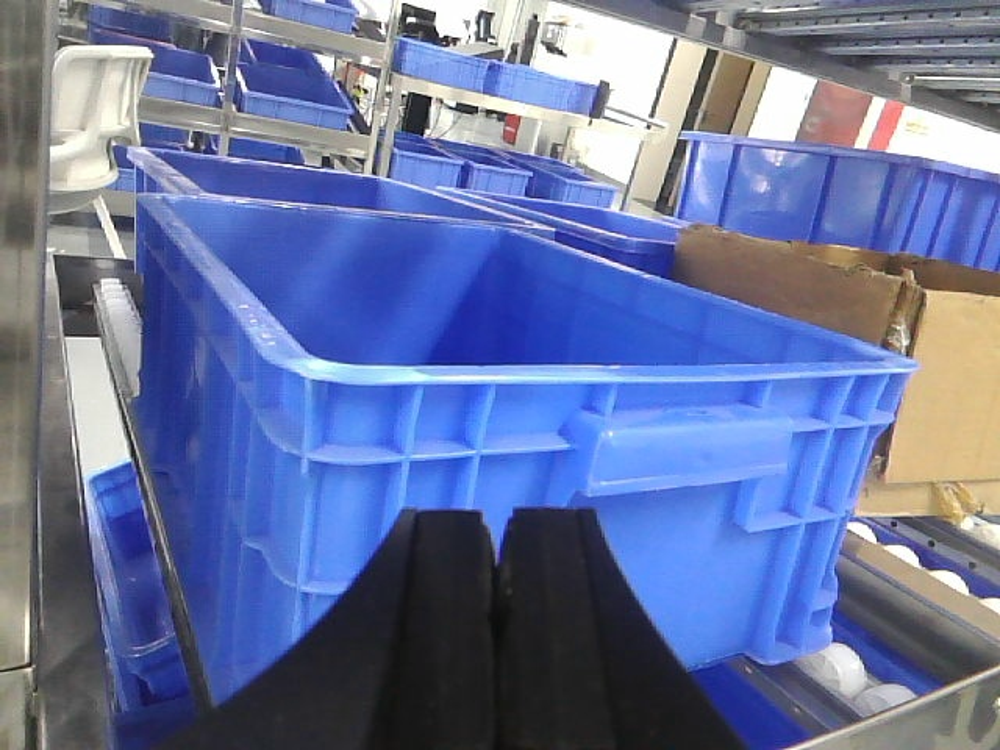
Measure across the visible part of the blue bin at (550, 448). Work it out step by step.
True size ≈ 40.5 cm
Endpoints: (147, 446), (870, 451)
Size in pixels = √((870 - 147)² + (451 - 446)²) = 723 px
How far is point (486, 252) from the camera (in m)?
0.706
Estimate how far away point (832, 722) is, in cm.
43.0
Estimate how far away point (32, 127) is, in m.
0.199
